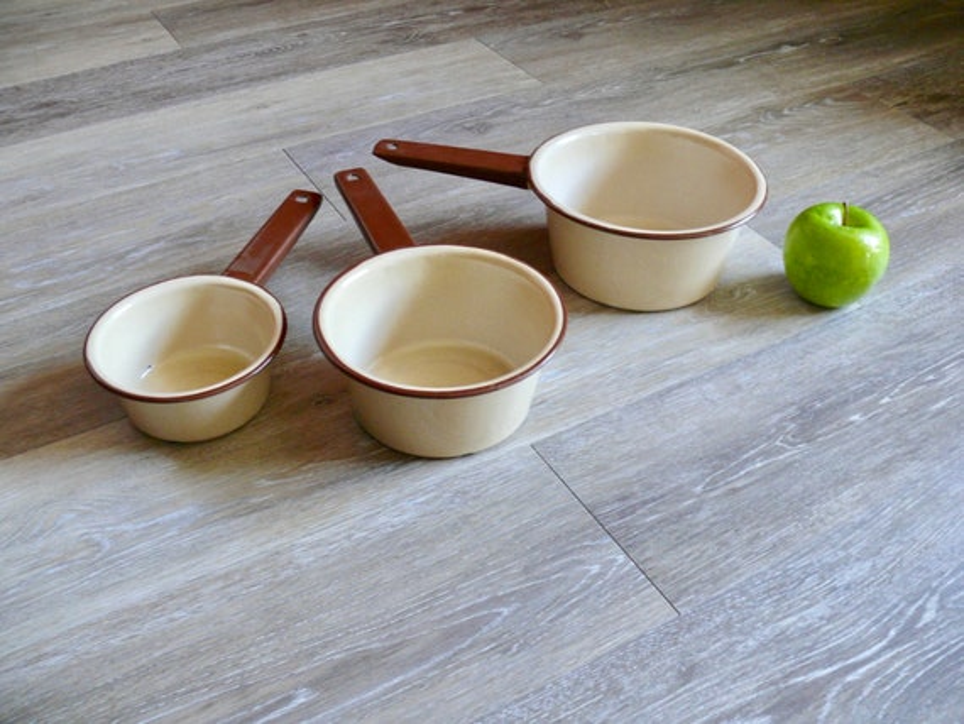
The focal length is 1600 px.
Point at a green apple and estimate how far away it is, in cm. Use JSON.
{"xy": [834, 252], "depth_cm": 116.7}
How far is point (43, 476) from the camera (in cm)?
107.8
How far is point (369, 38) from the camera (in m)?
1.584
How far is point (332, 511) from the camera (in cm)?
105.5
